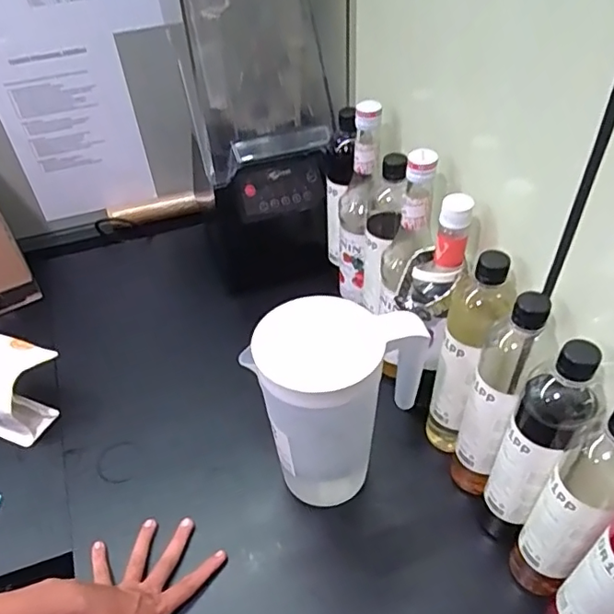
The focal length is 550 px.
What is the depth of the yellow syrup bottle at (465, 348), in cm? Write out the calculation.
Edge pixels: (504, 252), (428, 441)
Real size ≈ 23.2 cm
Apparent size = √((504 - 428)² + (441 - 252)²) = 204 px
Distance = focal length × real size / apparent size = 550 × 23.2 / 204 = 62.5 cm
